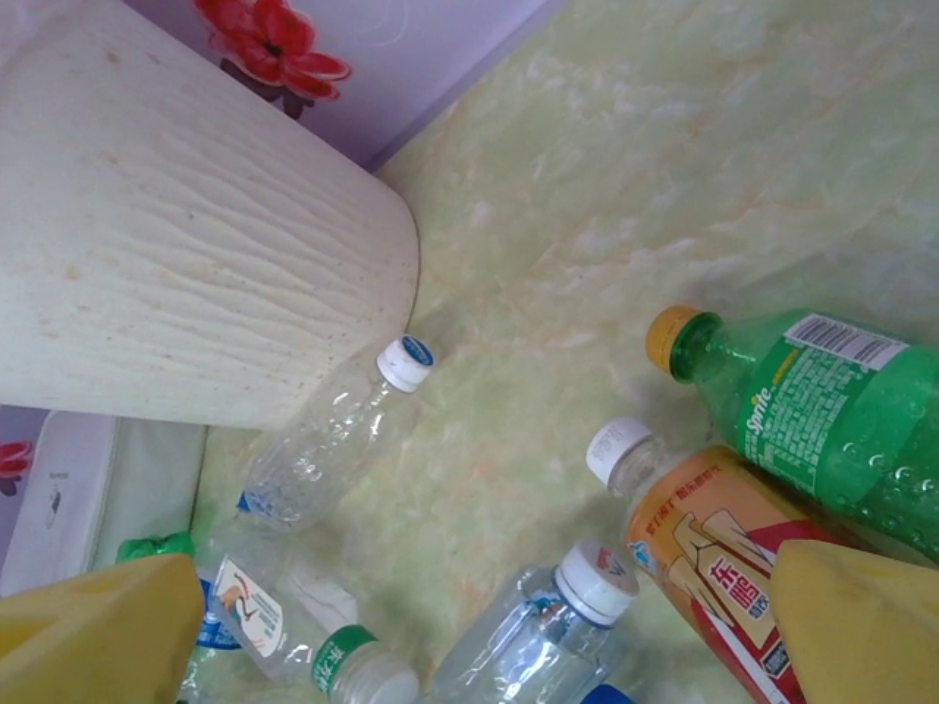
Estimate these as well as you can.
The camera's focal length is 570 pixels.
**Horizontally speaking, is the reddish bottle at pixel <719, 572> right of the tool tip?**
yep

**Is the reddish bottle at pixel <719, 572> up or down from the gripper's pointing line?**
down

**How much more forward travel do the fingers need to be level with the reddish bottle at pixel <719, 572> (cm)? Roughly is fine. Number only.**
7

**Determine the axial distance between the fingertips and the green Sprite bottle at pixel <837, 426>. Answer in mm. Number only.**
77

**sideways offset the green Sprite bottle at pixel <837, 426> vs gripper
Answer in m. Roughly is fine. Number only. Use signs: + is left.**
-0.11

